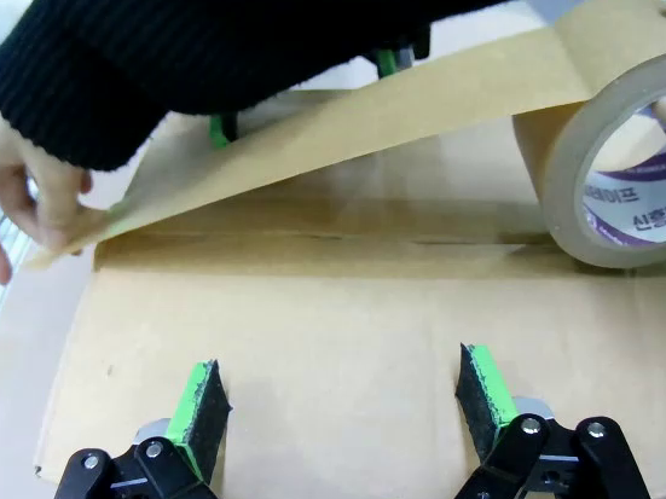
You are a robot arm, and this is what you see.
Euclidean the surface at (440, 388)–the surface at (554, 479): 0.057 m
the surface at (505, 196) distance from viewpoint: 0.205 m
the surface at (319, 177) depth from viewpoint: 0.220 m
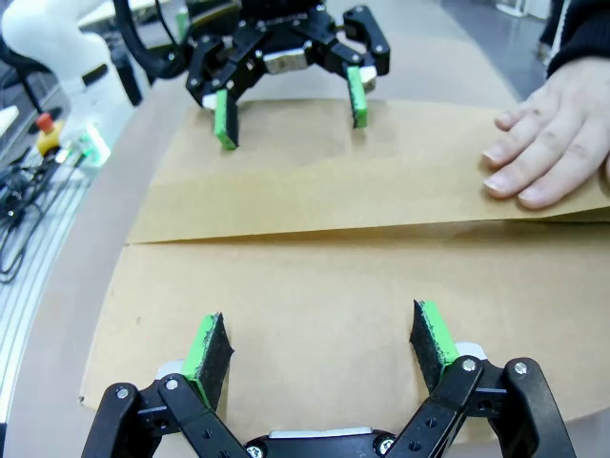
Euclidean the surface at (349, 386)–the surface at (375, 241): 0.081 m
the surface at (520, 50) distance from viewpoint: 2.251 m
the surface at (272, 339) depth from viewpoint: 0.148 m
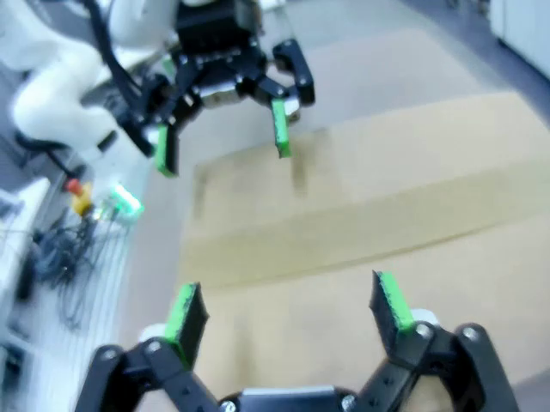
Euclidean the surface at (211, 36)–the surface at (521, 296): 0.286 m
the surface at (521, 296) distance from viewpoint: 0.135 m
the surface at (75, 59) depth from viewpoint: 0.481 m
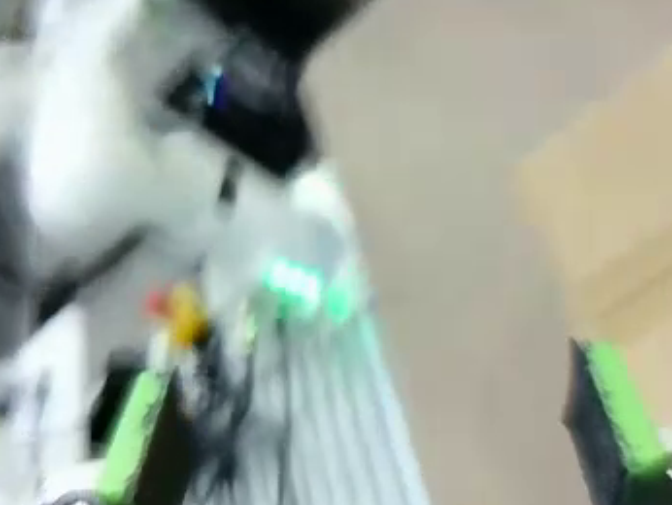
Euclidean the surface at (638, 247)–the surface at (653, 319): 0.043 m
the surface at (653, 319) distance from viewpoint: 0.336 m
the surface at (441, 181) depth from viewpoint: 0.623 m
